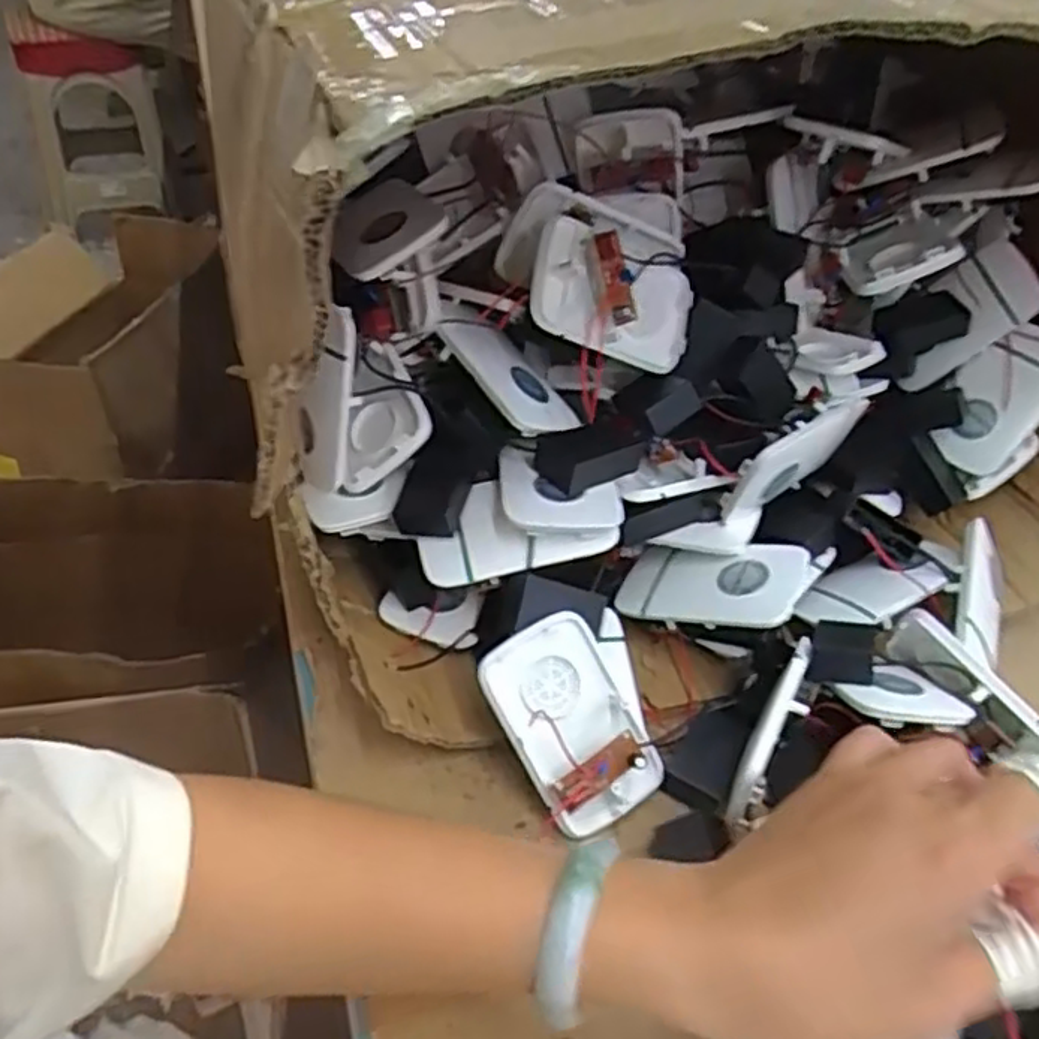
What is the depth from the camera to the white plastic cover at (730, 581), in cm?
47.4
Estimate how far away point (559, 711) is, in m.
0.407
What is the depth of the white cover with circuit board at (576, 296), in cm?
45.0
